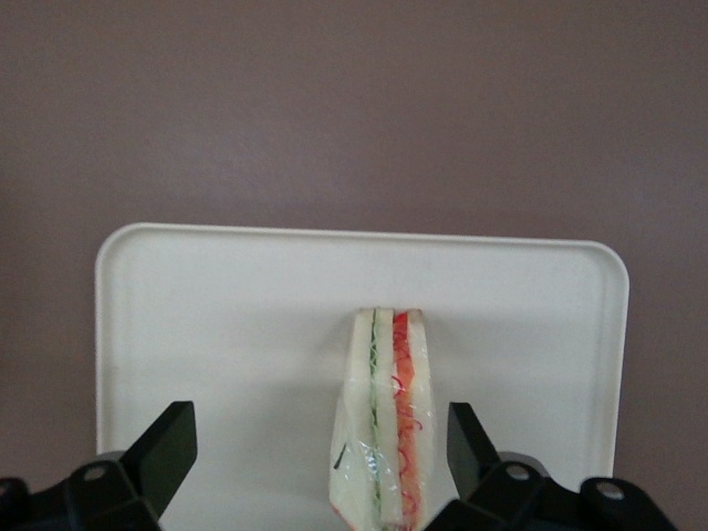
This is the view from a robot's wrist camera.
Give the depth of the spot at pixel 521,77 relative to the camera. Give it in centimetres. 29.9 centimetres
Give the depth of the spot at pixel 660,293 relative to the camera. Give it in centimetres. 31.2 centimetres
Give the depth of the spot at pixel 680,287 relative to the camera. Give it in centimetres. 31.2 centimetres
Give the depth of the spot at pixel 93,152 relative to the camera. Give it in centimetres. 29.4 centimetres
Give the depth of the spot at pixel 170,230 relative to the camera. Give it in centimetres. 29.7 centimetres
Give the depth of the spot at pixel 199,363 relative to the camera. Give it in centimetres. 30.4 centimetres
